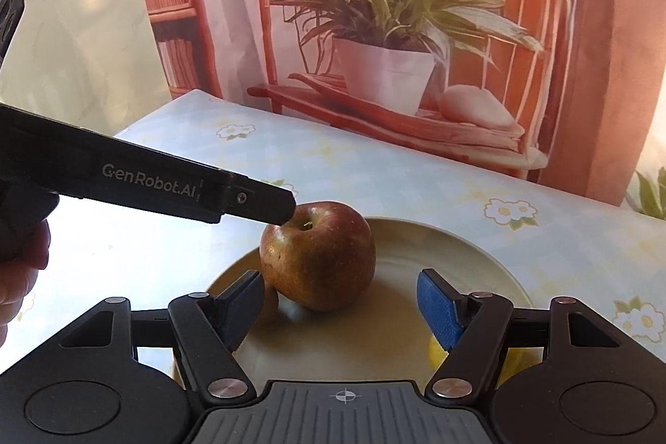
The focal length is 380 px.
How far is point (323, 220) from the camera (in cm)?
20.5
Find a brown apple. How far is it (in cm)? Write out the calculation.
Position in the image: (320, 257)
Edge pixels: (262, 263), (375, 250)
Apparent size = sqrt((375 - 262)^2 + (263 - 250)^2) = 114 px
Actual size ≈ 6.3 cm
Distance = focal length * actual size / apparent size = 380 * 6.3 / 114 = 21.0 cm
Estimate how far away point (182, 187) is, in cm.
11.8
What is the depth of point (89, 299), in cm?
24.3
